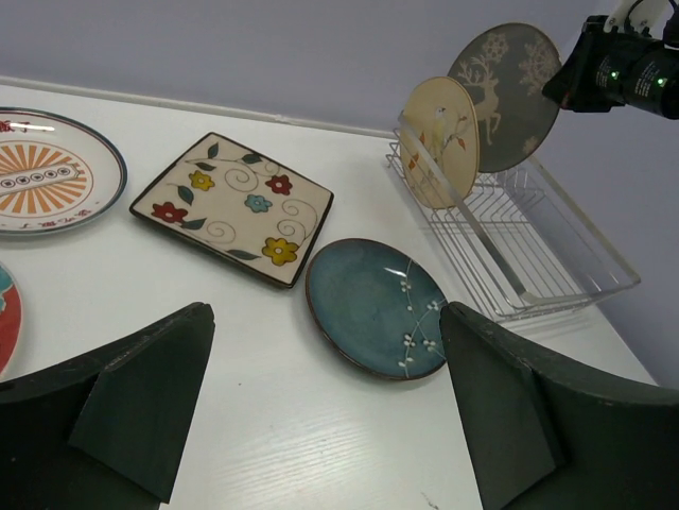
Compute the norm of the vector from the spot at [607, 268] to the dark teal-blue plate at [376, 307]. Answer in centimetres.

54.4 centimetres

Along the viewing direction, how far away is the dark teal-blue plate at [376, 307] in centimetres?

54.3 centimetres

Taking depth into account, what's the distance between the spot at [517, 284] and the spot at [65, 391] in centimetres?

56.7 centimetres

The spot at [225, 406] and the spot at [65, 391]: which is further from the camera?

the spot at [225, 406]

In this picture, how far from the camera is the spot at [607, 268] in centimetres?

80.5 centimetres

